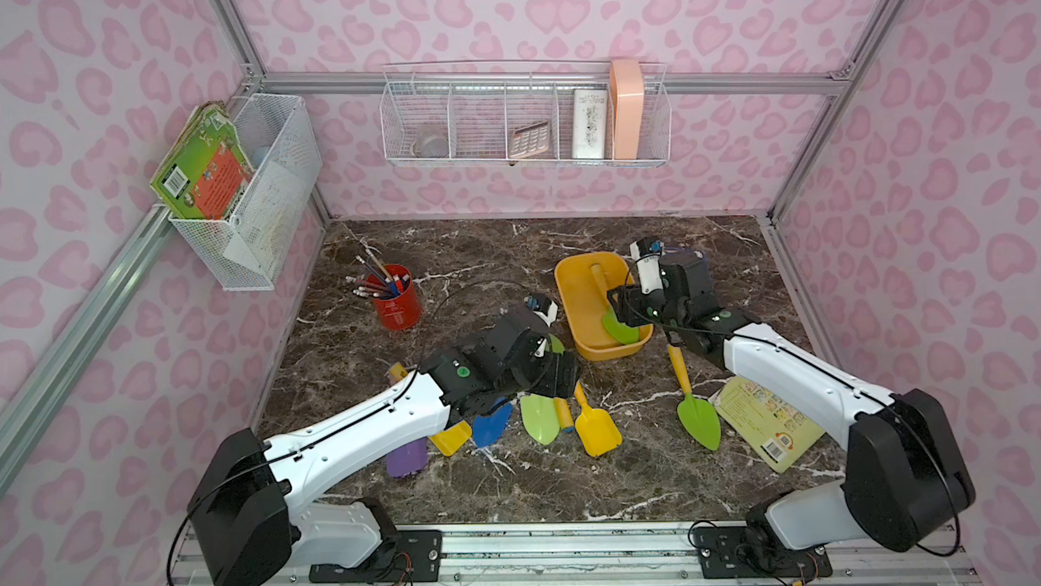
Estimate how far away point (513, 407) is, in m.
0.907
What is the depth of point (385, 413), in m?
0.494
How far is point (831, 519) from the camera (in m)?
0.537
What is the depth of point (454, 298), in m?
1.076
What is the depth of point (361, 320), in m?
1.043
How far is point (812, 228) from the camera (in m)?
1.147
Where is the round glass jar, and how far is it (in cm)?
(431, 146), 94.4 cm
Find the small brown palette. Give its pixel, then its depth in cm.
(530, 140), 96.1 cm
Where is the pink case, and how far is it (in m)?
(626, 74), 0.839 m
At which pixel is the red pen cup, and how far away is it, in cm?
(400, 312), 96.5 cm
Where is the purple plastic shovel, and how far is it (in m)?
(414, 456), 0.846 m
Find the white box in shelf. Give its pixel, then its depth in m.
(589, 105), 0.936 m
